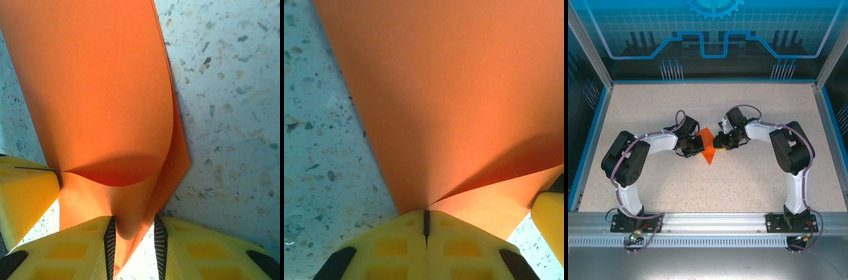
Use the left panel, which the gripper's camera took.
The distance separating the paper at (97,99) from the fingertips is 2.2 inches.
